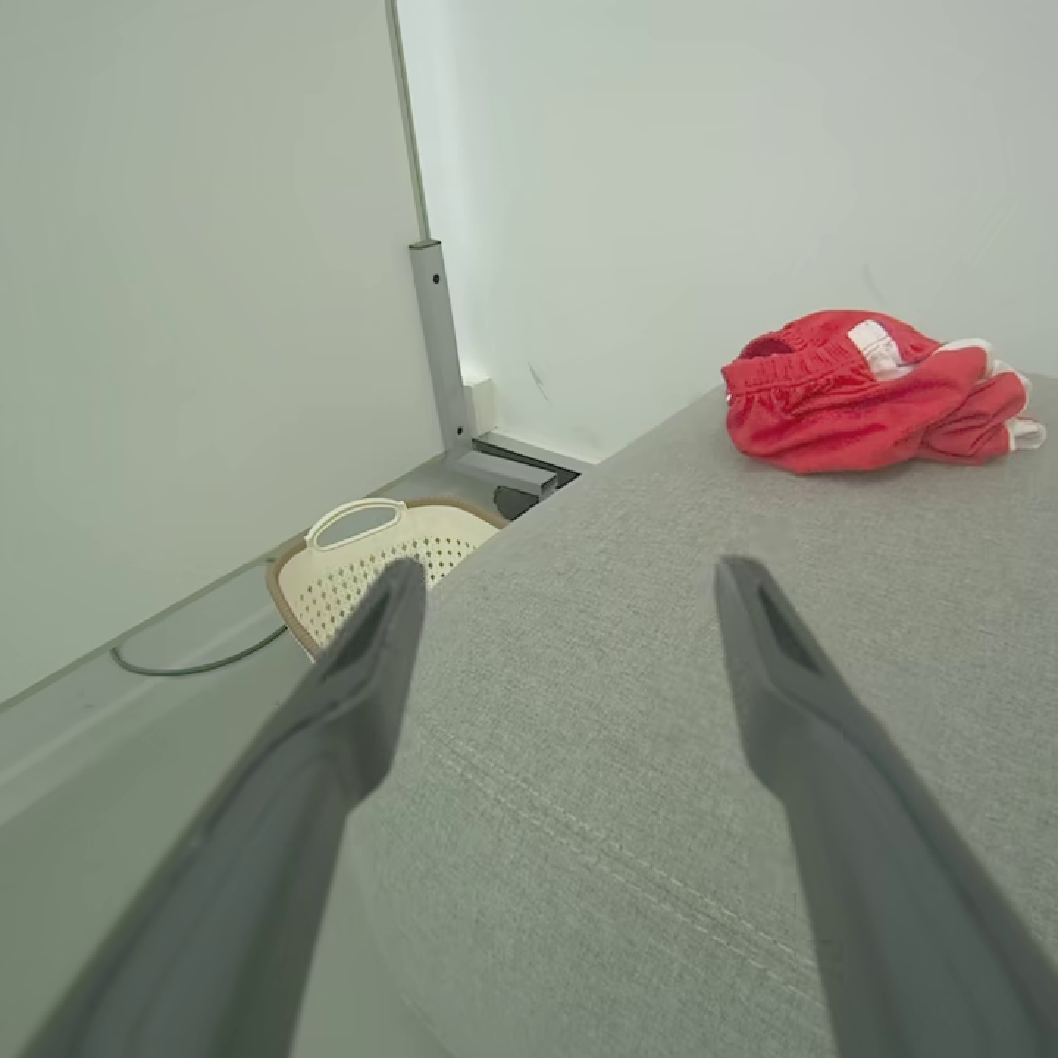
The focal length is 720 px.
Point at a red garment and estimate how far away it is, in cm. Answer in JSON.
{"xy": [872, 393], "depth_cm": 36.0}
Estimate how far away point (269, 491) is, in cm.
84.1
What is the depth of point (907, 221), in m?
0.651
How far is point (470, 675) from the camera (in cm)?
31.9
